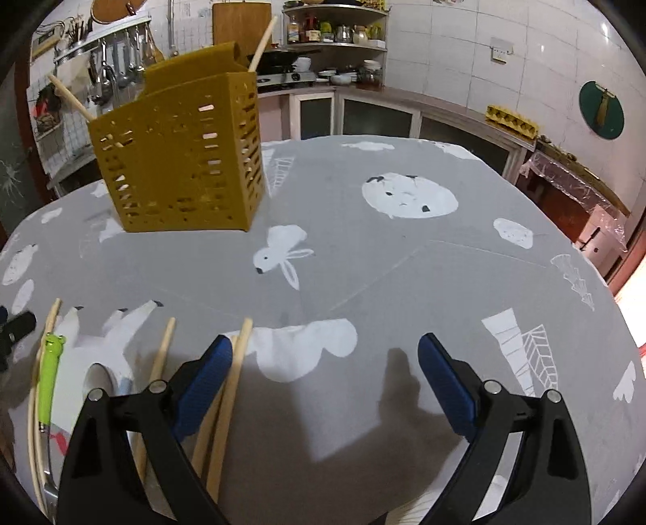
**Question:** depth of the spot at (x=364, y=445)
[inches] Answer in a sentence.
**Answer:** From the viewpoint of this photo, the spot at (x=364, y=445) is 3.7 in away.

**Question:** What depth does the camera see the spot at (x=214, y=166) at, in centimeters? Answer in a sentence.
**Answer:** Relative to the camera, the spot at (x=214, y=166) sits at a depth of 16.5 cm.

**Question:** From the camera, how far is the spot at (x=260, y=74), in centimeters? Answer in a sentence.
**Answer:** In this image, the depth of the spot at (x=260, y=74) is roughly 108.4 cm.

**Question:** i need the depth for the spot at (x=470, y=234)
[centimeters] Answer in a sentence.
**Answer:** Relative to the camera, the spot at (x=470, y=234) sits at a depth of 20.8 cm.

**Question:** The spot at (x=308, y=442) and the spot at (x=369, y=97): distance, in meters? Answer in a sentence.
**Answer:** Between the spot at (x=308, y=442) and the spot at (x=369, y=97), the distance is 1.409 m.

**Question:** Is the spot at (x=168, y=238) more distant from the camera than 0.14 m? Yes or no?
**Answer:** yes

